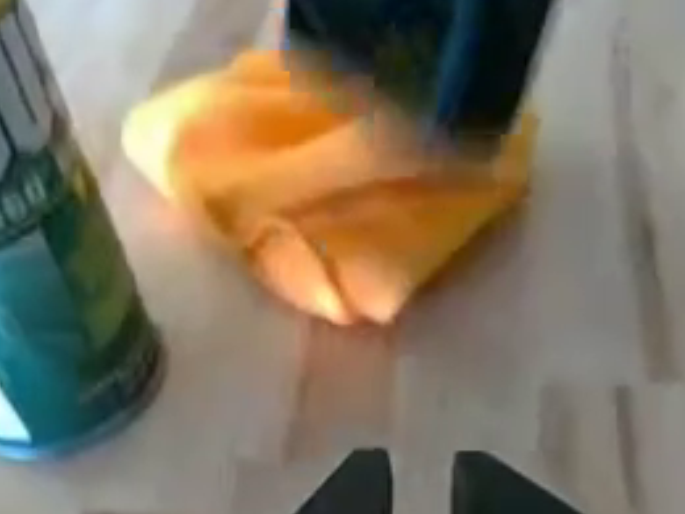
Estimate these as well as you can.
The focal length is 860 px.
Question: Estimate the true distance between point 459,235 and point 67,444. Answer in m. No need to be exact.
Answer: 0.14 metres

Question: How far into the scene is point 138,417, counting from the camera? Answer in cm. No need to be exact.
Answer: 27 centimetres

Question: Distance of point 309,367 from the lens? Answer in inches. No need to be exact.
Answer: 11 inches

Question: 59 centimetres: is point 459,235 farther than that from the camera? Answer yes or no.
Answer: no

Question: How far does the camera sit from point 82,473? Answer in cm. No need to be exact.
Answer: 26 centimetres

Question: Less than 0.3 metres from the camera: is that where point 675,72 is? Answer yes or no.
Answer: no

